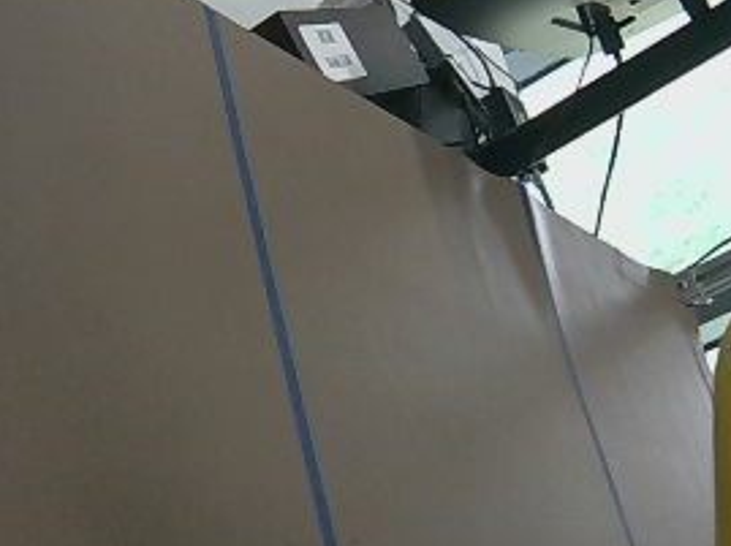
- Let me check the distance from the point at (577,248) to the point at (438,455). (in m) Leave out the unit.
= 0.461
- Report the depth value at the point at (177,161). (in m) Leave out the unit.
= 0.707
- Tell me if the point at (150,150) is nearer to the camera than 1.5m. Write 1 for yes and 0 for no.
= 1
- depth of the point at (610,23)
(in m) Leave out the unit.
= 1.138
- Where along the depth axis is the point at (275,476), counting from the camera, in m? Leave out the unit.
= 0.648
